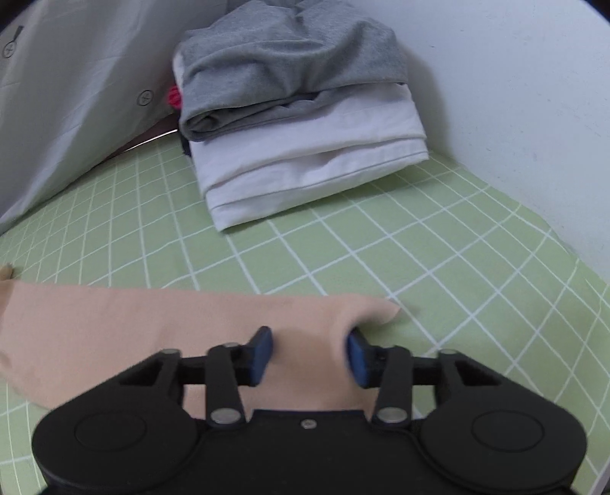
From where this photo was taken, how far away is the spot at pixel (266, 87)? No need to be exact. 8 in.
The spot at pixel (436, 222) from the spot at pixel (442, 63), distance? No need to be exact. 8 in.
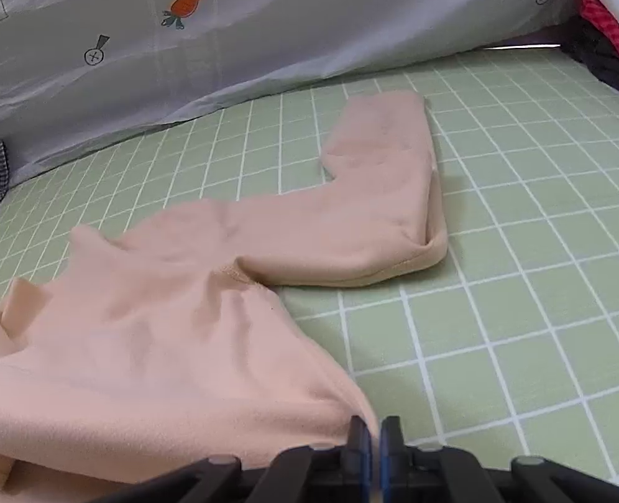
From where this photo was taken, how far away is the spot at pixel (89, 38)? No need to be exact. 20 in.
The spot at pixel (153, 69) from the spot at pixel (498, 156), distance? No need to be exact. 17 in.
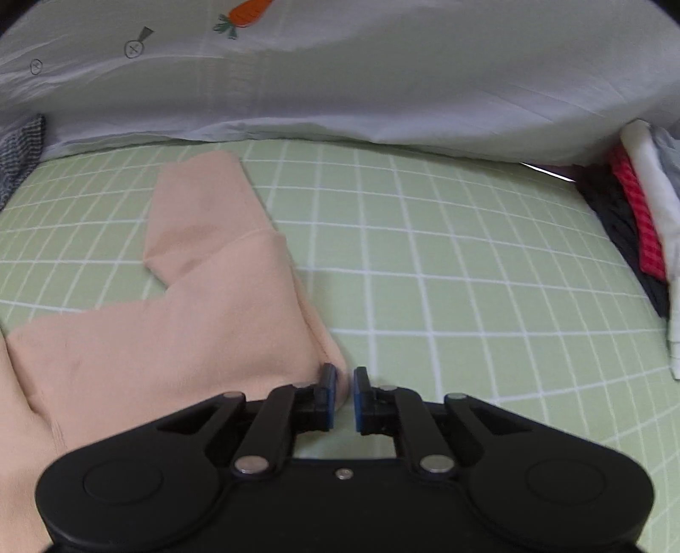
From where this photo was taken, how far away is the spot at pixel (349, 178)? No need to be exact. 11 in.
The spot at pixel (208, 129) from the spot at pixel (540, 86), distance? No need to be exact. 15 in.
